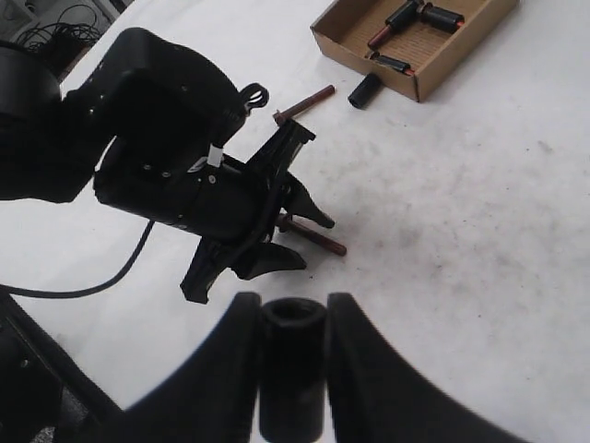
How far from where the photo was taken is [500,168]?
0.387 m

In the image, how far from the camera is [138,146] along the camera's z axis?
25.1cm

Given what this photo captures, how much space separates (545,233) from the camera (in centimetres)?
34.9

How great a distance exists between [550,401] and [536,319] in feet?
0.175

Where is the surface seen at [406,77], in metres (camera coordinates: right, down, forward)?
(0.103, -0.118, 0.429)

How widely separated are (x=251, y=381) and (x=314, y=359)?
0.057ft

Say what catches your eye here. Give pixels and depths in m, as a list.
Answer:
- loose black sleeve [366, 89]: 0.466 m
- box [461, 47]: 0.437 m
- bolt [327, 242]: 0.406 m

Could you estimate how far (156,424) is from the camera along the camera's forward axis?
0.062 meters

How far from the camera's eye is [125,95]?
226 millimetres

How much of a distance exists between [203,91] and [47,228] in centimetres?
42.7

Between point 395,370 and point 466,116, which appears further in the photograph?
point 466,116

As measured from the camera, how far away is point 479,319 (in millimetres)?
337

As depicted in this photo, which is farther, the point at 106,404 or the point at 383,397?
the point at 106,404

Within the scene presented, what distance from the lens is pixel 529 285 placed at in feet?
1.100

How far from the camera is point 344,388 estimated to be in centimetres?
9.2

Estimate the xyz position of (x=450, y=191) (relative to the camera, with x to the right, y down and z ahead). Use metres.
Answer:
(0.133, -0.009, 0.394)

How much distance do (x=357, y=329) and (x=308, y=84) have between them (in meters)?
0.457

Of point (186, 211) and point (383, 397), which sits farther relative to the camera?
point (186, 211)
